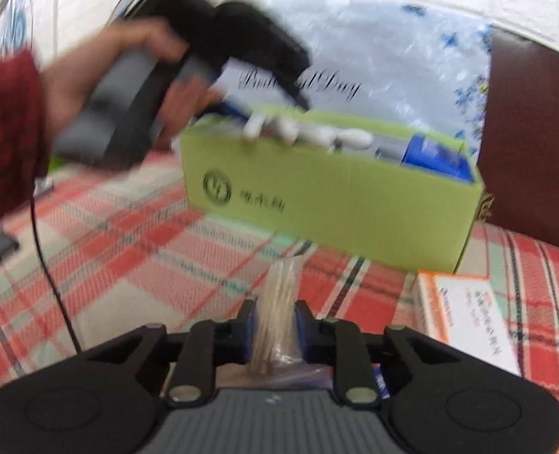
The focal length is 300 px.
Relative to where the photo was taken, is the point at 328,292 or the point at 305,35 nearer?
the point at 328,292

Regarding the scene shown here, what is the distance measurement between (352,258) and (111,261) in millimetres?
215

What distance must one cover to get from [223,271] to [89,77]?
0.171 metres

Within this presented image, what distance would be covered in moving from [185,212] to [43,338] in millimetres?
197

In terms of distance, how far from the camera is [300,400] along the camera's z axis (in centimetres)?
5.5

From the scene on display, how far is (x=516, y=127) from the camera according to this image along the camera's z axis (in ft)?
0.835

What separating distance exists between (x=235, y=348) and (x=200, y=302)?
0.421ft

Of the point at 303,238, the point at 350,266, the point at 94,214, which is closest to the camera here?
the point at 350,266

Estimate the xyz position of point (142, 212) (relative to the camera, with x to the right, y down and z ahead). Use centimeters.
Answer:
(-15.5, -1.8, 31.6)

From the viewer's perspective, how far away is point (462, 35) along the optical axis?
0.789 feet

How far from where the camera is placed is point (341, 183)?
22.5 centimetres

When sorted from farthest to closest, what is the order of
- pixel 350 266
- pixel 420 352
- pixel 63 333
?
pixel 350 266, pixel 63 333, pixel 420 352

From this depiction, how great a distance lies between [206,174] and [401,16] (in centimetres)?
28.8

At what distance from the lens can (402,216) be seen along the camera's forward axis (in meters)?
0.213

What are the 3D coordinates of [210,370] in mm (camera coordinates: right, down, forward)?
(-16, 34, 64)

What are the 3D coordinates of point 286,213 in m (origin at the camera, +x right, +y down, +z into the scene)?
(0.006, -0.012, 0.266)

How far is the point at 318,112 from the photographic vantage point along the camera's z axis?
14.28 inches

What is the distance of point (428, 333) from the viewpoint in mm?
161

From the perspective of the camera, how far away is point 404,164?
0.213m

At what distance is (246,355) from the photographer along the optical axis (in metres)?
0.087

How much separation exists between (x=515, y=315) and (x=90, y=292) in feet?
1.153

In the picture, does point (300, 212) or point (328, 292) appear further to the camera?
point (300, 212)

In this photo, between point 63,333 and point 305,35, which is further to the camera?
point 305,35
